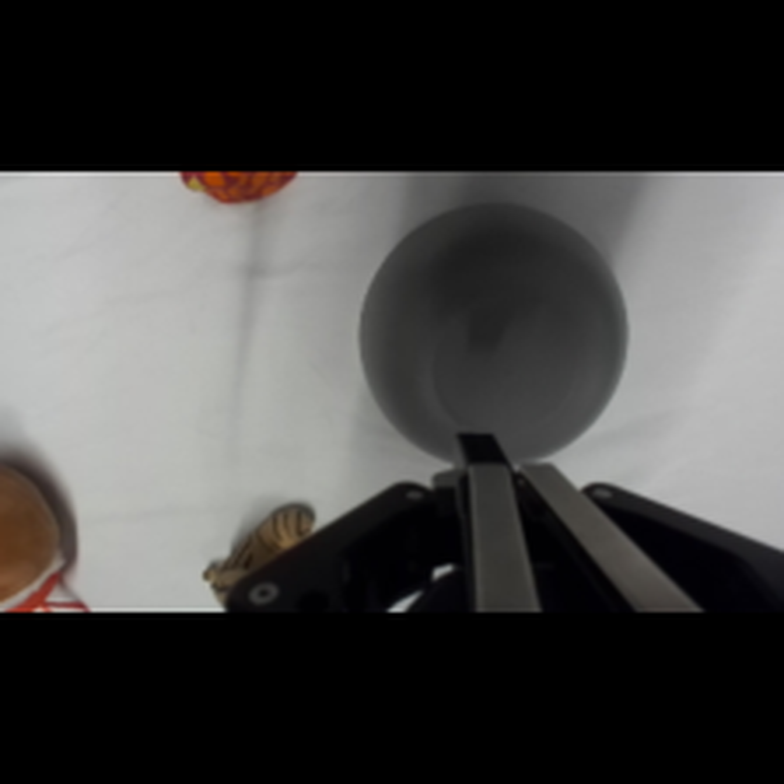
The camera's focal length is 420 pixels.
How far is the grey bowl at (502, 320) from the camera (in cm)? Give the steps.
Actual span ≈ 15.0 cm
Edge pixels: (362, 332), (624, 332)
Apparent span = 624 - 362 = 262 px
Depth = focal length * actual span / apparent span = 420 * 15.0 / 262 = 24.0 cm
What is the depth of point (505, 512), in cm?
9.6
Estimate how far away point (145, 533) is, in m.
0.34
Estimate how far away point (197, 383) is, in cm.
29.7
